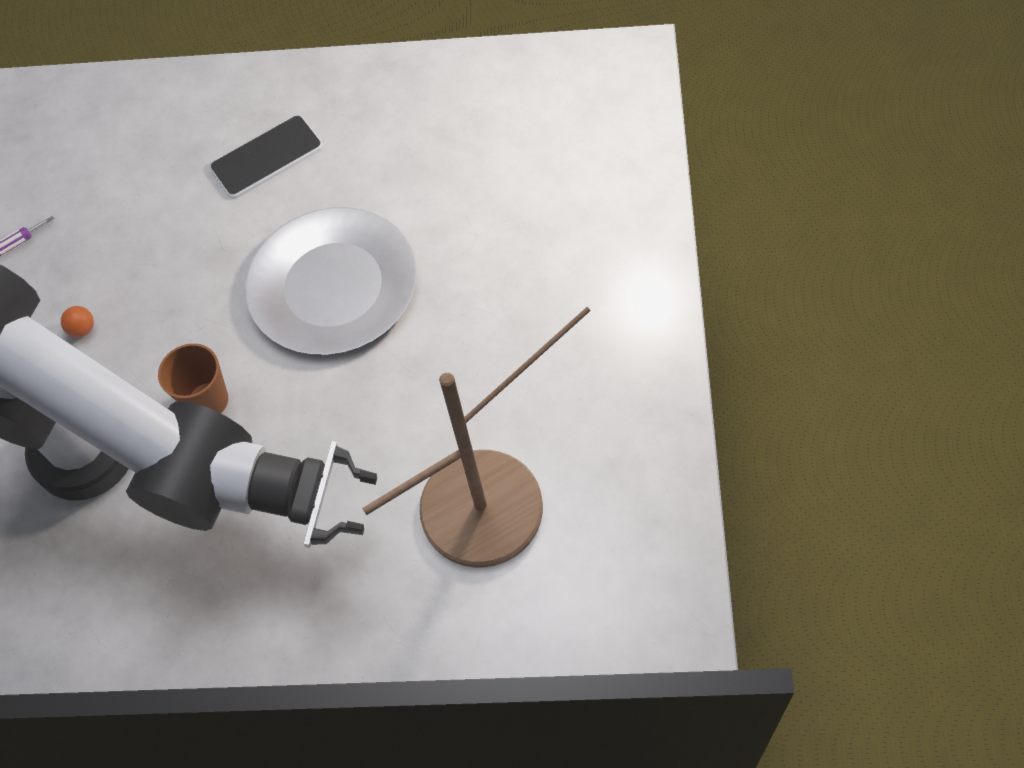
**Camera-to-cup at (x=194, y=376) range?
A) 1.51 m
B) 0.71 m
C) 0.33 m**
A

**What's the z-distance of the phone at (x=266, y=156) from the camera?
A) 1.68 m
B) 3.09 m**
A

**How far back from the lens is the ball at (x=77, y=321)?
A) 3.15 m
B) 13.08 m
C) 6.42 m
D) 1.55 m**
D

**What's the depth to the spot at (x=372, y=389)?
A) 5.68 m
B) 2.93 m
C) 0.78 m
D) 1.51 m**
D

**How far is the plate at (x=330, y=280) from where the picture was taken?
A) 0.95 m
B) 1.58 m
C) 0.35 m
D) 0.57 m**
B

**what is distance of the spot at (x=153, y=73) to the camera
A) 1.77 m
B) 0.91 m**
A

